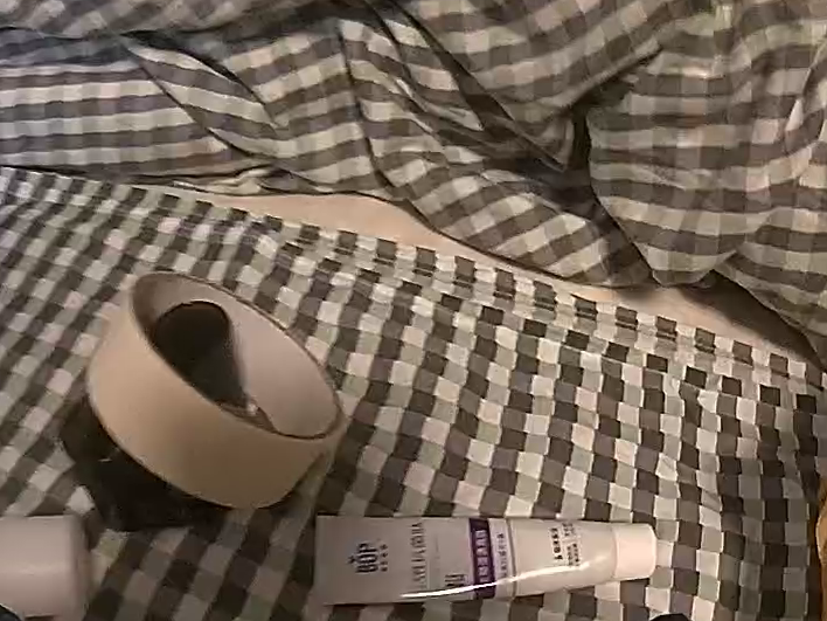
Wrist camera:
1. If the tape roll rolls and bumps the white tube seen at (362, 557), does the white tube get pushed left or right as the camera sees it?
right
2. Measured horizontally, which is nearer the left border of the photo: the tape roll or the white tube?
the tape roll
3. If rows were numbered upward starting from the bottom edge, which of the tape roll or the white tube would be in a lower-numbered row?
the white tube
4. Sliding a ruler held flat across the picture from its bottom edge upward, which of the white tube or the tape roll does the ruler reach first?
the white tube
